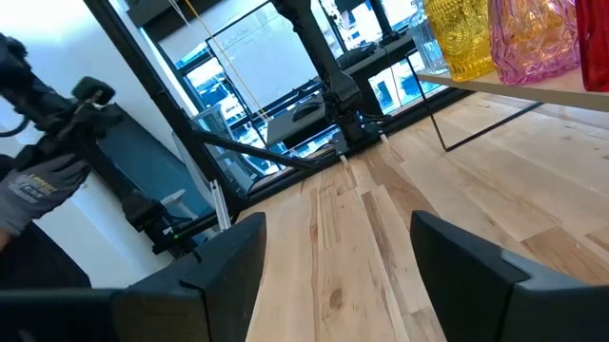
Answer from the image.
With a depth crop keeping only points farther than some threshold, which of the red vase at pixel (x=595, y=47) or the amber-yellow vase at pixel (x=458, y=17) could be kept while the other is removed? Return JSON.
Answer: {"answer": "the amber-yellow vase"}
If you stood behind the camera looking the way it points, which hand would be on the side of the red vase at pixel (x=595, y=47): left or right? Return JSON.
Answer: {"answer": "right"}
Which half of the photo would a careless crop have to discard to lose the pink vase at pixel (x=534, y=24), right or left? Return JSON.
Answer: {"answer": "right"}
